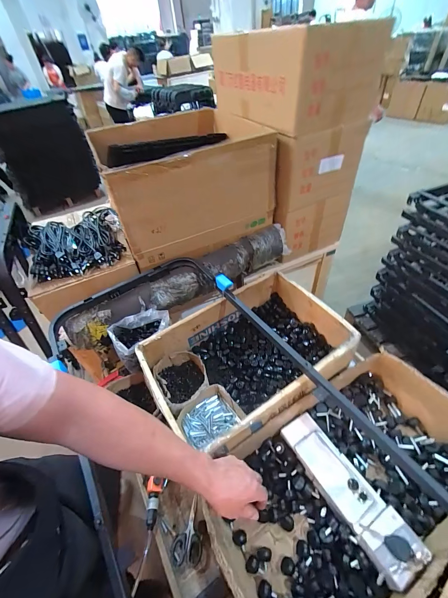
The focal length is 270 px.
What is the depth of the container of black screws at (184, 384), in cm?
78.5
